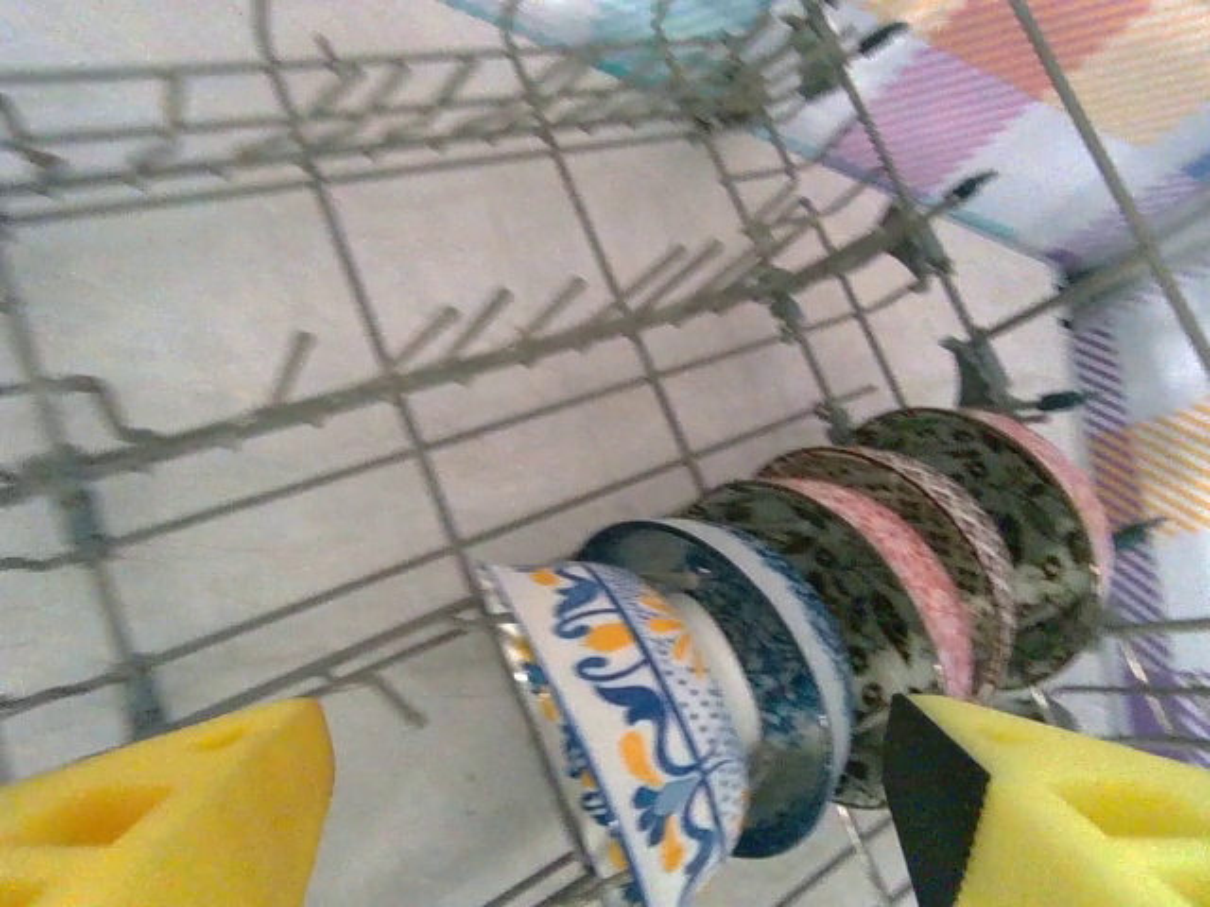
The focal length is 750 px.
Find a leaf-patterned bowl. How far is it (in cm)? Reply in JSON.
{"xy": [783, 633], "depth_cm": 20.8}
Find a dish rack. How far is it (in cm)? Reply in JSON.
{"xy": [275, 133], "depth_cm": 30.6}
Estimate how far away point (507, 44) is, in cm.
35.5
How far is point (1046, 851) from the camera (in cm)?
6.1
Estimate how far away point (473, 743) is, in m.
0.285
